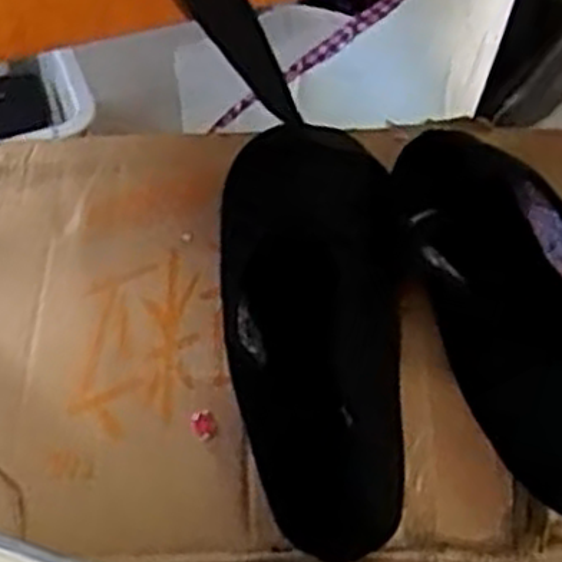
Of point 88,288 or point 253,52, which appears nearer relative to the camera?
point 253,52

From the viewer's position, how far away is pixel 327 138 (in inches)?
23.96

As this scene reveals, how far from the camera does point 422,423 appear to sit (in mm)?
573

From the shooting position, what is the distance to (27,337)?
619 millimetres

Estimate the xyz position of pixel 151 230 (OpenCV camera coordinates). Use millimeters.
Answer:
(-84, -33, 653)

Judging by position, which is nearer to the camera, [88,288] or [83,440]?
[83,440]

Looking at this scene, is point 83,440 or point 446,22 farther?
point 446,22

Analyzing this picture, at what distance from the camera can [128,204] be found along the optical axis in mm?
669

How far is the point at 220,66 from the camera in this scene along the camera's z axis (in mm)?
1121

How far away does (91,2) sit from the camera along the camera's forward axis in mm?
514

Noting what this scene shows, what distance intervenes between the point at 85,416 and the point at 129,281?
92mm

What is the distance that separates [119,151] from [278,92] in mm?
194

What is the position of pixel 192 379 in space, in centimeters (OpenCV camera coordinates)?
(-5.1, 5.5, 58.9)

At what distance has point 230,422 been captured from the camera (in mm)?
577

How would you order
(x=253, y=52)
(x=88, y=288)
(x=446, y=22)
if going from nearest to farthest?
(x=253, y=52)
(x=88, y=288)
(x=446, y=22)

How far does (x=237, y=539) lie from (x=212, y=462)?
0.140ft

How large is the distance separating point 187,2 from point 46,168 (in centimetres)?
23.9

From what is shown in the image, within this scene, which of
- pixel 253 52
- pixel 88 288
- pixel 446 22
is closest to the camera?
pixel 253 52

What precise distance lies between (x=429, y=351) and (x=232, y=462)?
5.00 inches

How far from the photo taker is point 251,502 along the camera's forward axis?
0.56 metres

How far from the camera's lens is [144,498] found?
0.56 meters

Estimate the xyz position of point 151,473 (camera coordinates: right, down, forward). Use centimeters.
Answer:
(-7.1, 10.4, 56.7)

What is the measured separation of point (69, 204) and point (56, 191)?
0.068 ft
